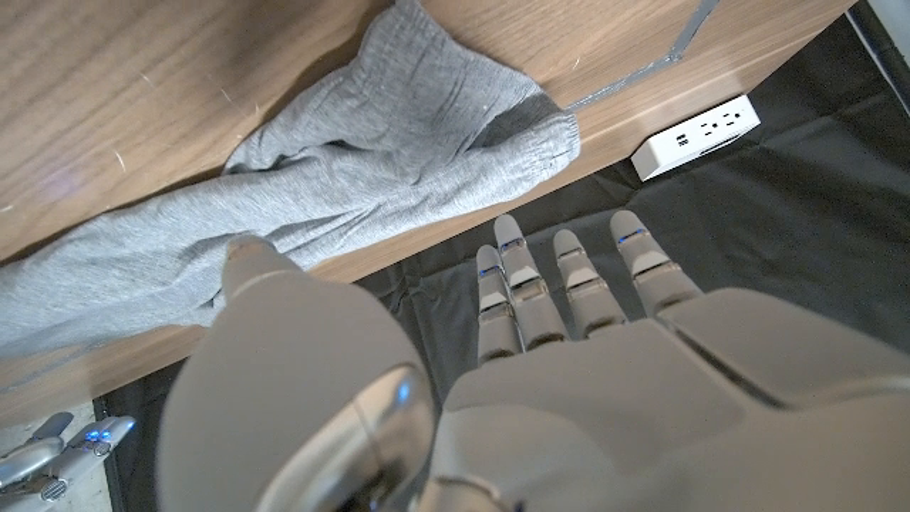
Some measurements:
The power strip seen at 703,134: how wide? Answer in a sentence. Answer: The width of the power strip seen at 703,134 is 4.8 cm.
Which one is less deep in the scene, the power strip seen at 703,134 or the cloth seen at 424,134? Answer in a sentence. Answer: Depth-wise, of the power strip seen at 703,134 and the cloth seen at 424,134, the nearer is the cloth.
